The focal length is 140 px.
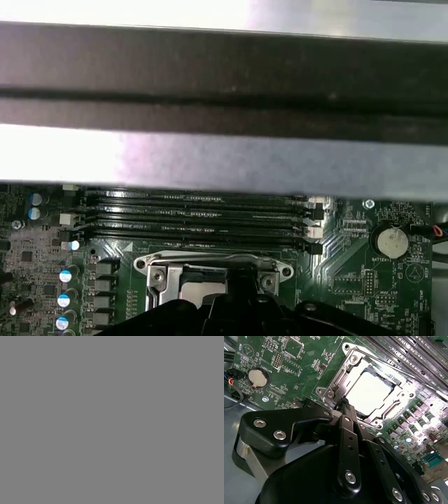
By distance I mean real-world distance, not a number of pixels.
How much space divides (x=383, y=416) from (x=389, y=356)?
0.07 m

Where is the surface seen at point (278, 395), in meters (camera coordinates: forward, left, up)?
(0.171, 0.071, 0.029)

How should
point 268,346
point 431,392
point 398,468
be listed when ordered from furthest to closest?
point 431,392 > point 268,346 > point 398,468

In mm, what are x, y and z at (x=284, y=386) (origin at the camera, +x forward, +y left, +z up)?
(165, 62, 38)

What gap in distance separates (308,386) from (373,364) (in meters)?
0.08

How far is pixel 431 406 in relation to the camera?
0.569 feet

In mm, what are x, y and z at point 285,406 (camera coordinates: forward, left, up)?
(180, 65, 16)

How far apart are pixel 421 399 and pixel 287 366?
16.2 cm

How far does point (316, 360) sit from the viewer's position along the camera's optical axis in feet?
0.48

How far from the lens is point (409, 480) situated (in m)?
0.09

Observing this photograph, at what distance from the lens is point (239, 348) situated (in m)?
0.14

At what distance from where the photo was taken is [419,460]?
0.747 ft

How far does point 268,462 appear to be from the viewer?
0.224ft

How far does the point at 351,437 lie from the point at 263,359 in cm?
12.9

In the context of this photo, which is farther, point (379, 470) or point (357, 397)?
point (357, 397)

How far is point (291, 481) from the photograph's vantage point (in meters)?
0.06

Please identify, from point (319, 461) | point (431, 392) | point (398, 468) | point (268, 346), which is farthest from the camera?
point (431, 392)

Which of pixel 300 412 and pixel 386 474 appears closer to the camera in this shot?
pixel 386 474

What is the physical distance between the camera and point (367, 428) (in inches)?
7.66

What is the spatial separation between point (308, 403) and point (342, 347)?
73 millimetres

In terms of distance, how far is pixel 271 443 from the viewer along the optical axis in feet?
0.22

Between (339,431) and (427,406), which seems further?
(427,406)

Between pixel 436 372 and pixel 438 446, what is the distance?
0.370 feet
